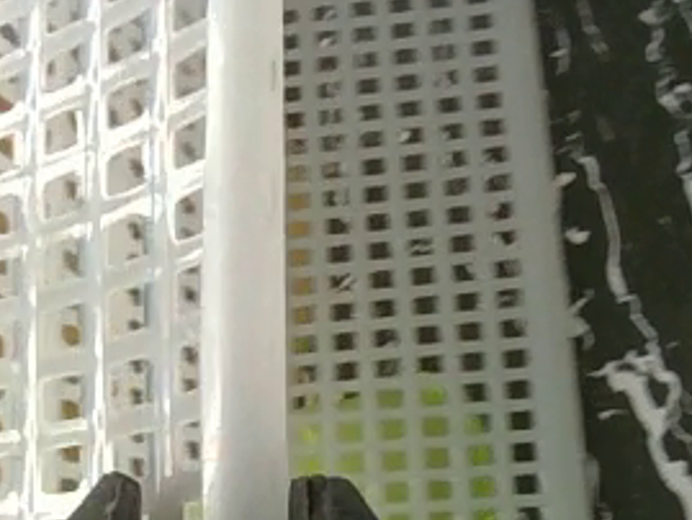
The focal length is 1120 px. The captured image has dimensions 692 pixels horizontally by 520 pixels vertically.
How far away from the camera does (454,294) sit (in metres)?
0.37

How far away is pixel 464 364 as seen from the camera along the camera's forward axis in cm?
36.3

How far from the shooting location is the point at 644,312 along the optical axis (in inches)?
13.61

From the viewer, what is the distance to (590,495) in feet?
1.19

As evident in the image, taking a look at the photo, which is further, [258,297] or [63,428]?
[63,428]

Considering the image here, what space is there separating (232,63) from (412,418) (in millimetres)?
224

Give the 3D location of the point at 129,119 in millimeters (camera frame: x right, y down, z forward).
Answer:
(-32, -21, 168)

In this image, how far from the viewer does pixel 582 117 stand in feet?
1.26

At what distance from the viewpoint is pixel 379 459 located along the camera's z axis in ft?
1.15

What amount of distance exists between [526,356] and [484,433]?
30 millimetres

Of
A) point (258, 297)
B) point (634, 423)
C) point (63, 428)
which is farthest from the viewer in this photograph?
point (634, 423)

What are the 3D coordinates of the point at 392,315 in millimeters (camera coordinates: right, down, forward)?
(15, 19, 365)

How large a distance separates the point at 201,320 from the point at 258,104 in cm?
2.9

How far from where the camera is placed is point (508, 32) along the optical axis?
40.3 cm

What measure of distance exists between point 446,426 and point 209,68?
0.740 ft

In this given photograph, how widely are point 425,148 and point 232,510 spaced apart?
27.0 centimetres

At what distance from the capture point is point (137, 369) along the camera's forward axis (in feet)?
0.51

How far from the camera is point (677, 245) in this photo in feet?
1.10

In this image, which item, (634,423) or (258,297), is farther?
(634,423)

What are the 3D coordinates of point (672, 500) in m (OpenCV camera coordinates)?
(0.095, 0.071, 0.326)

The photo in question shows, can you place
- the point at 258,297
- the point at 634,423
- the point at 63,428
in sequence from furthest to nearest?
the point at 634,423 > the point at 63,428 > the point at 258,297

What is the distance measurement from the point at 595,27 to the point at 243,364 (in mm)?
283
